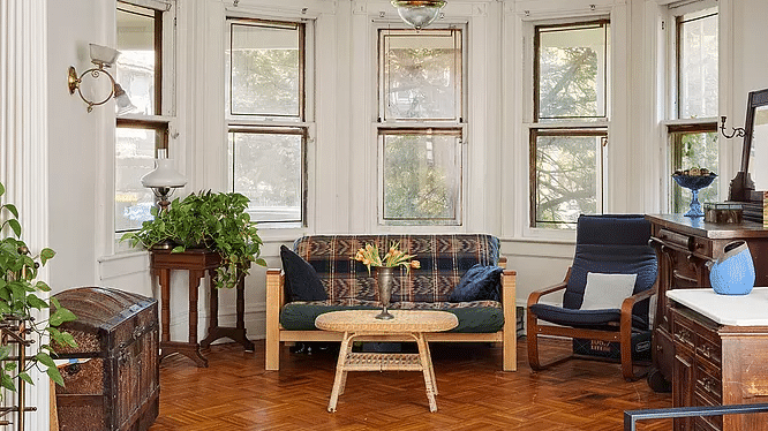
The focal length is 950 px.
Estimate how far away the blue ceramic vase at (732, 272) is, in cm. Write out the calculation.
Endpoints: (739, 243), (738, 295)
Physical size ~ 20.2 cm
Size in the image = sqrt((739 - 738)**2 + (295 - 243)**2) = 52 px
Distance = focal length * physical size / size in the image = 950 * 20.2 / 52 = 369.0 cm
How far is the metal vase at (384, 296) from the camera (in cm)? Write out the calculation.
Endpoints: (384, 266), (384, 320)
Physical size ~ 31.9 cm
Size in the image = 320 - 266 = 54 px
Distance = focal length * physical size / size in the image = 950 * 31.9 / 54 = 561.2 cm
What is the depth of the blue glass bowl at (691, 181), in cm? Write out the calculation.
Endpoints: (673, 179), (717, 175)
Physical size ~ 26.4 cm
Size in the image = sqrt((717 - 673)**2 + (179 - 175)**2) = 44 px
Distance = focal length * physical size / size in the image = 950 * 26.4 / 44 = 570.0 cm
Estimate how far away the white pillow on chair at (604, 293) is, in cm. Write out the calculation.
Endpoints: (584, 290), (633, 290)
Physical size ~ 33.3 cm
Size in the image = 633 - 584 = 49 px
Distance = focal length * physical size / size in the image = 950 * 33.3 / 49 = 645.6 cm
